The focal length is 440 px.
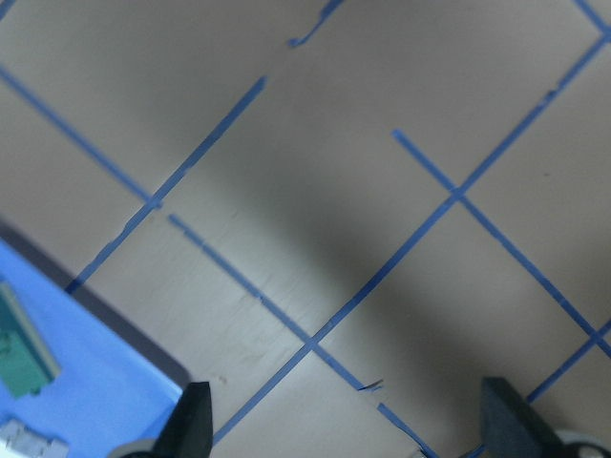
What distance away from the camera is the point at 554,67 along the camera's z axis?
19.12 inches

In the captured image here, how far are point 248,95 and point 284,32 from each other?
0.253 ft

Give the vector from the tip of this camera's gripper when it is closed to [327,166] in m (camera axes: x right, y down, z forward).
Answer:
(0.009, -0.127, 0.333)

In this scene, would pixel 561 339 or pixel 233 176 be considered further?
pixel 561 339

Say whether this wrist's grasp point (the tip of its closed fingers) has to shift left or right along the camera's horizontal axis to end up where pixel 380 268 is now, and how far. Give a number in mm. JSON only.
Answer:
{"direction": "right", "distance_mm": 70}

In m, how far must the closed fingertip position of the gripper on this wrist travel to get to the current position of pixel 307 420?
0.41

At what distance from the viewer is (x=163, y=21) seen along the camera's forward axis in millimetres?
469

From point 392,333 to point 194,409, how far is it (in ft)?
1.38

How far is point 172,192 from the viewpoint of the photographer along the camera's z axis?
0.49 meters

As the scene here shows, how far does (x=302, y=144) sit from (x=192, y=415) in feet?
1.29

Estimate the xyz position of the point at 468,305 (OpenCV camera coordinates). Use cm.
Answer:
(18.7, 9.1, 52.0)

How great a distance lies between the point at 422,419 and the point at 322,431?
0.403 feet

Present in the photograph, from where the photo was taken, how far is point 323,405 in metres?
0.53

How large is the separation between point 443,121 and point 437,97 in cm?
2.7

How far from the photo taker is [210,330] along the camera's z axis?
0.51 meters

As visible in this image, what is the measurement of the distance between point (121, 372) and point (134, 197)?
19.9cm

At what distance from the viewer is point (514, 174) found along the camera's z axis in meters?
0.50

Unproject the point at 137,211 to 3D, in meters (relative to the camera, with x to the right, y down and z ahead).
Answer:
(-0.191, -0.019, 0.492)

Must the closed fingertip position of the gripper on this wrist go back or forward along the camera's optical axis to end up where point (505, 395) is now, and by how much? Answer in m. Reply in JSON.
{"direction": "back", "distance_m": 0.028}

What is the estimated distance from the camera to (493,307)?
1.709 feet

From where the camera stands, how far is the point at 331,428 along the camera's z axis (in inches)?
21.13

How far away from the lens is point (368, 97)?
19.10 inches

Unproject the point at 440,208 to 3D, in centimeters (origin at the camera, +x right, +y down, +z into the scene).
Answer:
(14.9, -2.2, 50.2)

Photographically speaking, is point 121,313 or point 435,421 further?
point 435,421
